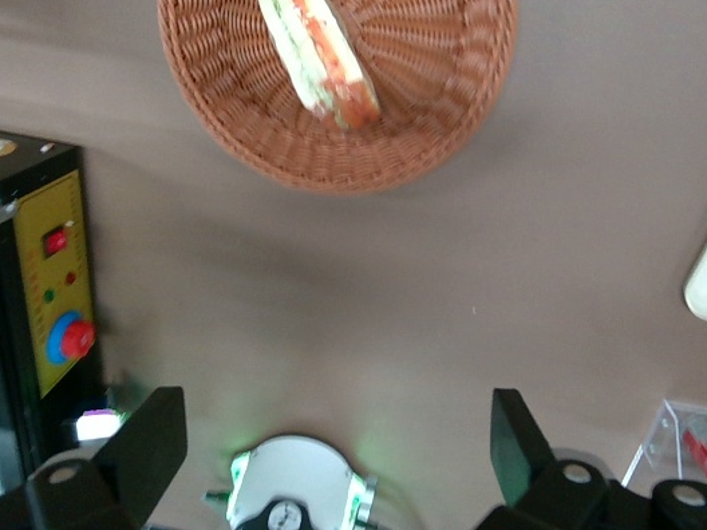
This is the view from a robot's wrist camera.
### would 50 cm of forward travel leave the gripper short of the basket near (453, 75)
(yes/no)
No

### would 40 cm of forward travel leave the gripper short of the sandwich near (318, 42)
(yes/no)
No

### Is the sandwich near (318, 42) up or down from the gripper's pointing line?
Go up.

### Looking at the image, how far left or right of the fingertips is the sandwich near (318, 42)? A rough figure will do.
3 cm left, roughly.

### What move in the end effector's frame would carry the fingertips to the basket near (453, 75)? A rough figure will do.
Move the gripper 8 cm right, 14 cm up and 33 cm forward.

